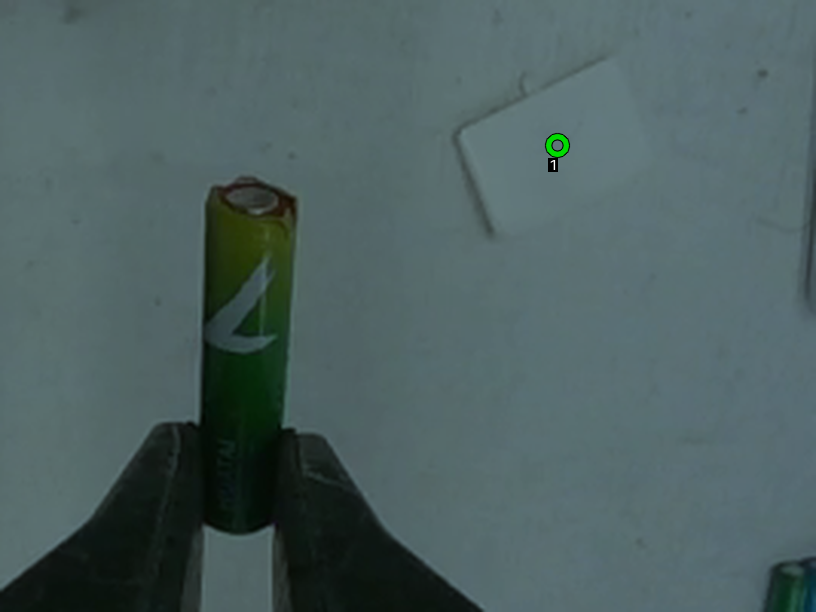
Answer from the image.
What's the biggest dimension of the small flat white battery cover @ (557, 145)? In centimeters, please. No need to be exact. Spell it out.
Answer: Five centimetres.
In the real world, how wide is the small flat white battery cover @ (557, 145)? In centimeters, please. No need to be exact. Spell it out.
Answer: Three centimetres.
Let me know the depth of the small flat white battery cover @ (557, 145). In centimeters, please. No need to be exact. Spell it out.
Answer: Thirty-two centimetres.
